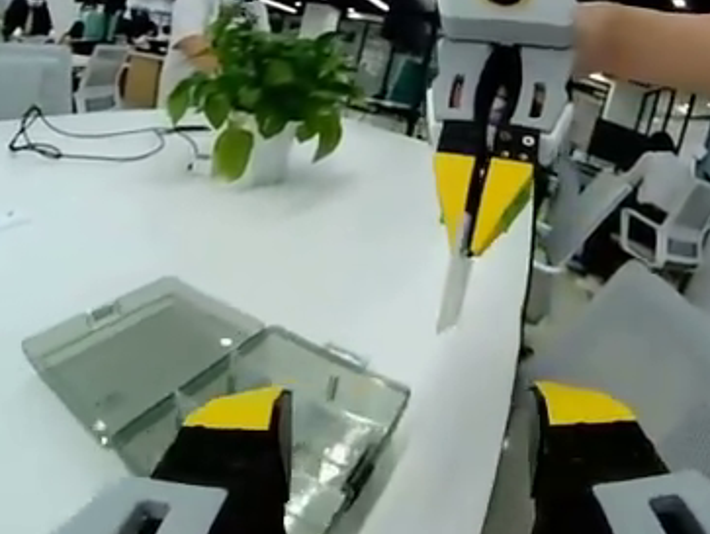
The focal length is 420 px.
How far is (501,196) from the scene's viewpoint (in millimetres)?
172

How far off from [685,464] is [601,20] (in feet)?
1.007

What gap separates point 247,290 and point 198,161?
17.97 inches

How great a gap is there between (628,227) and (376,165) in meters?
1.957

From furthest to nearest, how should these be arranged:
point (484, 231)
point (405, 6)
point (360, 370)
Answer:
1. point (405, 6)
2. point (360, 370)
3. point (484, 231)

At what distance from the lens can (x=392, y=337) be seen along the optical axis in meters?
0.405

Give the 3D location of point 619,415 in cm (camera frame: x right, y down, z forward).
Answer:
(6.3, 4.0, 8.3)

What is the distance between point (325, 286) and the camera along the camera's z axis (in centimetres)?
46.6

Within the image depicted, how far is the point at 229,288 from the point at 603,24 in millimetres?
415

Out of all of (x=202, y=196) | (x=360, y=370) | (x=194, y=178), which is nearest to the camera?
(x=360, y=370)

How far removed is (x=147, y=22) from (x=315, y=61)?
4.642 m

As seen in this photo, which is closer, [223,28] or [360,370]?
[360,370]

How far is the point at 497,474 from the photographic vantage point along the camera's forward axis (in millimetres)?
270

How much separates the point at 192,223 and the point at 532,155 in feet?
1.518

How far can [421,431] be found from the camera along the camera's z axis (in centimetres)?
29.7

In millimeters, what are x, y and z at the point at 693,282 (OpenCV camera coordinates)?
(2149, 189, 2000)

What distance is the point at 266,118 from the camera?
0.644 m

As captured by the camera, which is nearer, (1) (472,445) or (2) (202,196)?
(1) (472,445)

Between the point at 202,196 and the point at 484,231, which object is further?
the point at 202,196

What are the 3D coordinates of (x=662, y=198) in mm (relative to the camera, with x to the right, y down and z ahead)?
(1790, -347, 1905)

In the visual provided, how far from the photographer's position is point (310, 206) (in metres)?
0.693

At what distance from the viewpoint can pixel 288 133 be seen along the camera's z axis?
2.380ft

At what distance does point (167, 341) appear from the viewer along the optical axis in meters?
0.287
